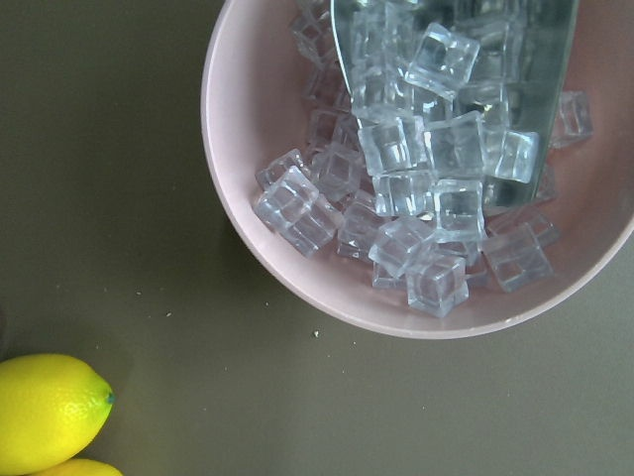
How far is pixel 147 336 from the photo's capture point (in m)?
0.307

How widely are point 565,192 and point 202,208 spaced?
215mm

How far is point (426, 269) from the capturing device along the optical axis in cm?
21.9

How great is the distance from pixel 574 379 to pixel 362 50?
0.801 feet

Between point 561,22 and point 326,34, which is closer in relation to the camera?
point 561,22

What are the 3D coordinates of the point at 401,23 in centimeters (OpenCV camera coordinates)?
(3.8, -9.7, 20.7)

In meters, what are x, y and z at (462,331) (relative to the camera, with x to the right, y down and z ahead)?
(0.063, 0.042, 0.202)

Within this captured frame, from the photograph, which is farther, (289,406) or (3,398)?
(289,406)

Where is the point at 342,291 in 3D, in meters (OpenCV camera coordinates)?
(0.012, 0.027, 0.230)

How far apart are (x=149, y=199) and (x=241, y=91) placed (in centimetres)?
11.7

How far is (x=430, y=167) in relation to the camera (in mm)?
207

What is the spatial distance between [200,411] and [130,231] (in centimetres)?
12.9

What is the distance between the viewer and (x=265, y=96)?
24.7cm

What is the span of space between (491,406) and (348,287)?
0.142 metres

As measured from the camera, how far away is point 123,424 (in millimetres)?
310

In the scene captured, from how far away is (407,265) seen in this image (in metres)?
0.220

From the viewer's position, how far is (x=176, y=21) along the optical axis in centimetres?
29.6

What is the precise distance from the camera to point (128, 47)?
29.9cm

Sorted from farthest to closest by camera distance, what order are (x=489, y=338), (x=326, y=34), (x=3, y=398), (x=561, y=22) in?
1. (x=489, y=338)
2. (x=3, y=398)
3. (x=326, y=34)
4. (x=561, y=22)

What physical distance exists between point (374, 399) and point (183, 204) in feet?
0.588

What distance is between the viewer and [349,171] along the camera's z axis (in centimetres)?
23.9

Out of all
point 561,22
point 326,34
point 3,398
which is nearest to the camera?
point 561,22

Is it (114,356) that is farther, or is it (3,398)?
(114,356)
